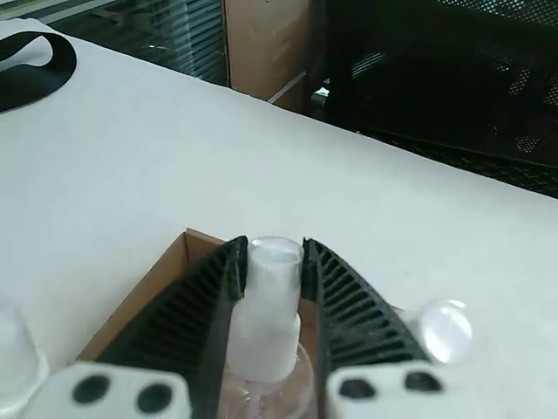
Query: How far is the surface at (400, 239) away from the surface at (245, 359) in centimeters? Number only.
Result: 23.9
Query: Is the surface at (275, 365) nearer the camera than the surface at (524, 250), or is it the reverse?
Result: surface at (275, 365)
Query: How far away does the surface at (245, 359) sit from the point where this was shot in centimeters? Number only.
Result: 14.6
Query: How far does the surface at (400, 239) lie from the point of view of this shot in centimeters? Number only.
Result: 34.9
